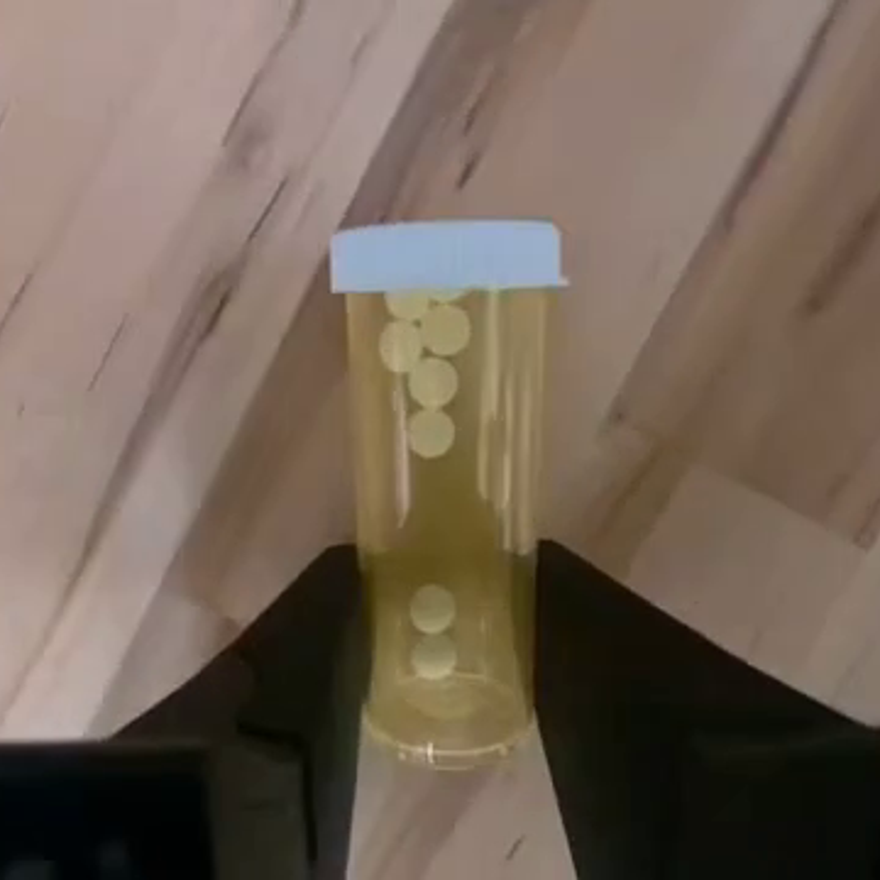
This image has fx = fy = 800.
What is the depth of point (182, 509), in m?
0.105
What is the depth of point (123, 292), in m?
0.101
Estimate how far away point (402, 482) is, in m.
0.098
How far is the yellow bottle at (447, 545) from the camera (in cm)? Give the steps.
True size ≈ 6.7 cm
Opposite edges: (447, 221), (447, 768)
Apparent size = 768 − 221 = 547 px
Depth = focal length × true size ÷ apparent size = 800 × 6.7 ÷ 547 = 9.8 cm
